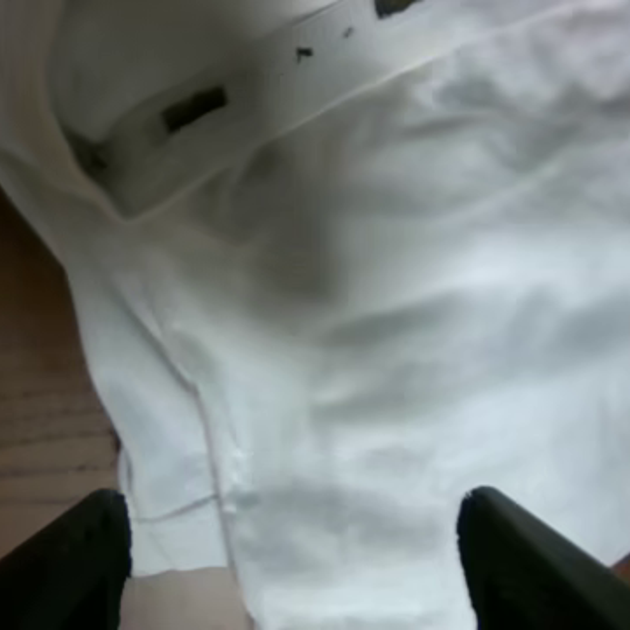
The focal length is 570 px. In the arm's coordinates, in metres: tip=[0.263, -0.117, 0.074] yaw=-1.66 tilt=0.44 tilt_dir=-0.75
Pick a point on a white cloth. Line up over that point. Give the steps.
White cloth: at (289, 331)
Where the gripper would land: (224, 405)
Error right in the image ~ 0.018 m
Error up in the image ~ 0.022 m
Image right, in the arm's axes = (cos(yaw), sin(yaw)) = (cos(-1.66), sin(-1.66)) = (-0.089, -0.996)
Image up, in the arm's axes = (-sin(yaw), cos(yaw)) = (0.996, -0.089)
Move = error right * image right + error up * image up = 0.018 * (-0.089, -0.996) + 0.022 * (0.996, -0.089) = (0.020, -0.020) m
Target = tip + move = (0.263, -0.117) + (0.020, -0.020) = (0.283, -0.137) m
Length of the move = sqrt(0.020**2 + (-0.020)**2) = 0.028 m
Lined up already (within 0.02 m)? 0.028 >= 0.02, so no
